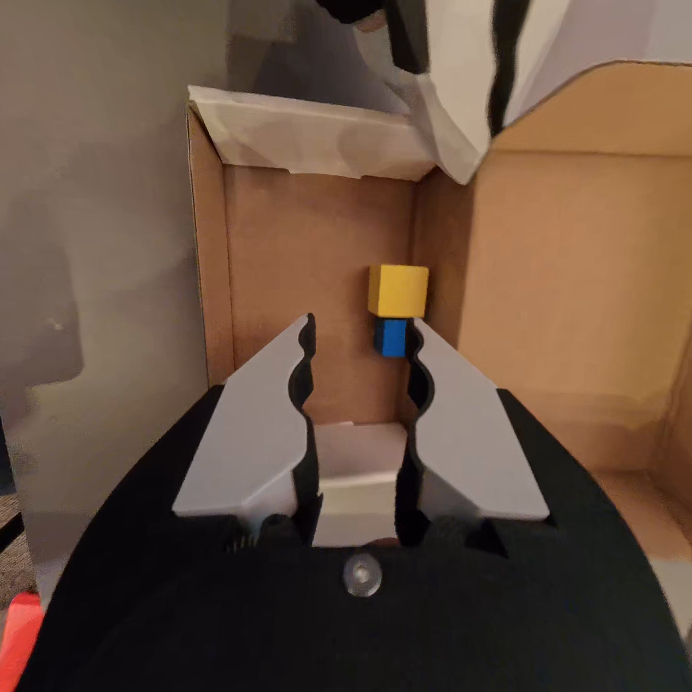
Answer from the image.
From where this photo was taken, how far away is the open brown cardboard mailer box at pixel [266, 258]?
178 mm
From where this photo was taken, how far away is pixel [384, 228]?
182 mm
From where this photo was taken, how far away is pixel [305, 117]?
116 mm
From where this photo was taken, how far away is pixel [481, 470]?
68 mm
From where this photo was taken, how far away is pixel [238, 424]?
82 mm
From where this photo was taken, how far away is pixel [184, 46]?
153 mm
